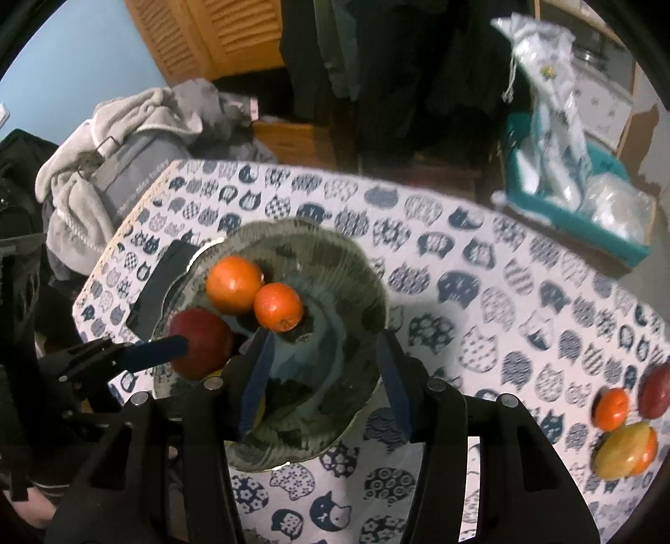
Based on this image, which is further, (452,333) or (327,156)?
(327,156)

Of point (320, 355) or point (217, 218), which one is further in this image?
point (217, 218)

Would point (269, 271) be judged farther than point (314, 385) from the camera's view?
Yes

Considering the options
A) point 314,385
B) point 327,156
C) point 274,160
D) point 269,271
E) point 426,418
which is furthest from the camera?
point 274,160

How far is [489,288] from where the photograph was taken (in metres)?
0.20

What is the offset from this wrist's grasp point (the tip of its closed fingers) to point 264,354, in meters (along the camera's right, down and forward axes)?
(-0.025, -0.003, -0.031)

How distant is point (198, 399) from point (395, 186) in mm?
291

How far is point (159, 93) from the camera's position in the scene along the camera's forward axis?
38.4cm

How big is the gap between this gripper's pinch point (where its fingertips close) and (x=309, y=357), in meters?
0.12

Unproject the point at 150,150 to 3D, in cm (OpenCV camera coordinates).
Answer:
(-36.6, -25.4, 41.1)

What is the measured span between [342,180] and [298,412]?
269 millimetres

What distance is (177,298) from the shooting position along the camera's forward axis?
300 millimetres

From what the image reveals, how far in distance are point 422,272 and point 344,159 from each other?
63.1 centimetres

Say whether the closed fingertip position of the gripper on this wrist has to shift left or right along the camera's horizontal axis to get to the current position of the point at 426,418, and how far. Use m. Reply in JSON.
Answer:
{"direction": "right", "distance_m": 0.029}

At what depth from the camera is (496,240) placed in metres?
0.22

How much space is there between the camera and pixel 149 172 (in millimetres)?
431

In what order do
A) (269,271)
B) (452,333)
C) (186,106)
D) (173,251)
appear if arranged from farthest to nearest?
(186,106)
(173,251)
(269,271)
(452,333)

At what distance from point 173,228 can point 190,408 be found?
0.39 metres

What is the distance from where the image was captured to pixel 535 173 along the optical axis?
32.3 centimetres

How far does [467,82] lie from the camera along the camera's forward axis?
1.056 ft

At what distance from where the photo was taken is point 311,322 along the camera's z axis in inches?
10.04

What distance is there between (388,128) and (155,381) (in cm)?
52.2

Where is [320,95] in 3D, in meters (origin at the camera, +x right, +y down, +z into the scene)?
(-0.008, -0.373, 0.459)

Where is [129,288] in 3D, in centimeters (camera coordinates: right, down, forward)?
(-31.9, 3.0, 33.6)

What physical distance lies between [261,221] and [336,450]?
26.2 centimetres

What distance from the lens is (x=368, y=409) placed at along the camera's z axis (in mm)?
186

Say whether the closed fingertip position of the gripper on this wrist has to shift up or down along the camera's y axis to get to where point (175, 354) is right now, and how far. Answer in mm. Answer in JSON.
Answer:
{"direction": "down", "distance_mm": 25}
